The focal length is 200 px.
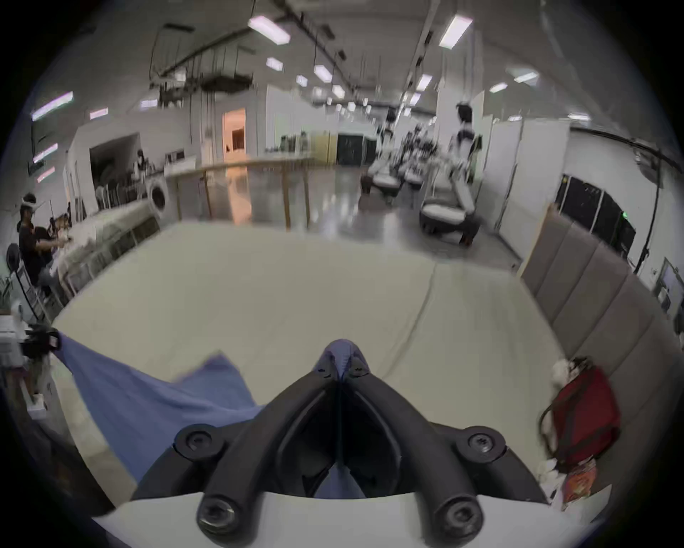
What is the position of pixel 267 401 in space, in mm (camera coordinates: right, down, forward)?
(-141, 241, 317)

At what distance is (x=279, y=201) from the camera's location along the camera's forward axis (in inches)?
130.36

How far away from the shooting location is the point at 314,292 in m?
0.587

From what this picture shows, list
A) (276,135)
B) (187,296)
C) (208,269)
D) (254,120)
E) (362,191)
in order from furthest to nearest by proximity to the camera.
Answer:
(276,135) → (254,120) → (362,191) → (208,269) → (187,296)

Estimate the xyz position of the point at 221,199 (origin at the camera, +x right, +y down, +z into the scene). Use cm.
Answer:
(-245.6, -151.8, 346.8)

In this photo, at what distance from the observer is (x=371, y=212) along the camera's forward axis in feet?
9.213

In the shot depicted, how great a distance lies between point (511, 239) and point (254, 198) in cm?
431.1

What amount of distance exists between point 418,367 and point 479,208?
147.55 inches

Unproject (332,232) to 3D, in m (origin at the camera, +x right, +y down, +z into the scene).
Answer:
(-0.101, -0.458, 2.181)

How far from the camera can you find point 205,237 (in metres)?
0.865

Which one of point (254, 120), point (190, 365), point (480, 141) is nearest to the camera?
point (190, 365)

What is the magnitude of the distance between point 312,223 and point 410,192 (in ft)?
9.573

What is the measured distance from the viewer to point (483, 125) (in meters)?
2.516

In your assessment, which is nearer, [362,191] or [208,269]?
[208,269]

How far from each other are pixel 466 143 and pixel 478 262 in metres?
1.216

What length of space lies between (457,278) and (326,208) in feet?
8.270

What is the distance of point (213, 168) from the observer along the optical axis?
4.980 feet

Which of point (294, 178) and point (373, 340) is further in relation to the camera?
point (294, 178)

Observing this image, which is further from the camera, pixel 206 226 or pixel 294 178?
pixel 294 178

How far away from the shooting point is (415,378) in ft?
1.228

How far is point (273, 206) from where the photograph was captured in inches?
118.99

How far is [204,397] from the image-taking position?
0.947 ft

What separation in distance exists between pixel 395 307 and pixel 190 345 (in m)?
0.557
